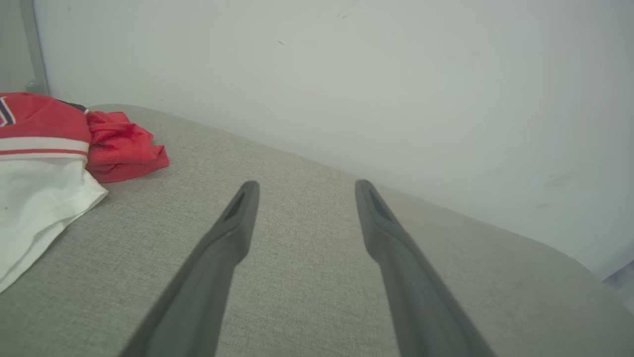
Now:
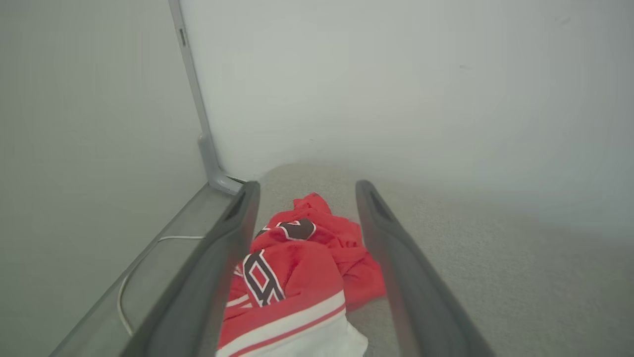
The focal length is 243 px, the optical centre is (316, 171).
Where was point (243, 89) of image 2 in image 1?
[86, 36]
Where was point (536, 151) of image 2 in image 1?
[340, 118]
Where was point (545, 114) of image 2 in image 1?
[341, 87]
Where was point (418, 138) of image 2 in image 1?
[254, 102]
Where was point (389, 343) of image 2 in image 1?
[134, 202]
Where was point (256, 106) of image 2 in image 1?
[100, 57]
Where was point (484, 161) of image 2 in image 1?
[306, 126]
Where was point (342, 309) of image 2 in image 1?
[76, 153]
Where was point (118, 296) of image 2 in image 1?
out of view
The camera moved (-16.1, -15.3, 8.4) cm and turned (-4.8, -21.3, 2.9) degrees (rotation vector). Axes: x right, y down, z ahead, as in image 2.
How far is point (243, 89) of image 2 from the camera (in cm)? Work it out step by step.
Match in image 1: (86, 36)
Lens distortion: too large to triangulate
Estimated depth: about 62.6 cm
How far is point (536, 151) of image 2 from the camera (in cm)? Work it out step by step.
Match in image 1: (340, 118)
Lens distortion: too large to triangulate
Estimated depth: about 46.0 cm
